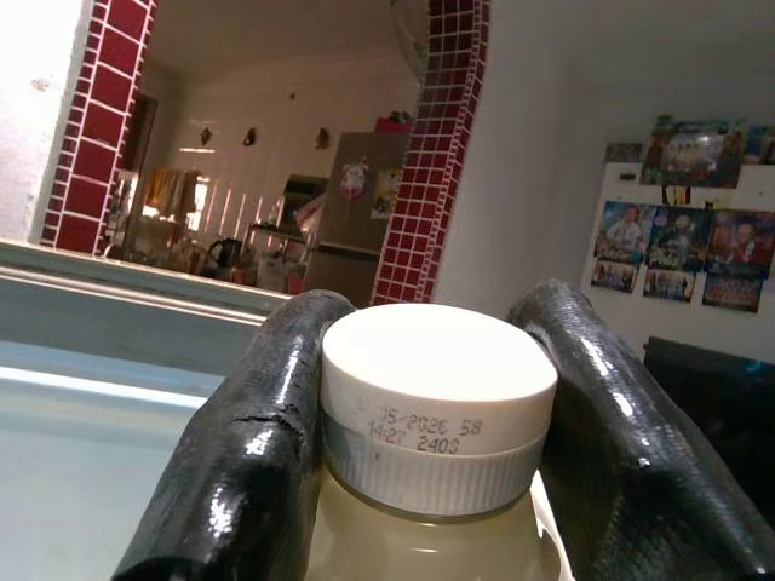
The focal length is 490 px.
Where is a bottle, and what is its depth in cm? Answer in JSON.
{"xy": [437, 396], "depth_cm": 6.1}
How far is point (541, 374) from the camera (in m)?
0.07
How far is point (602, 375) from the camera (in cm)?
6.5
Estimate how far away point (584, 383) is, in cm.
6.6
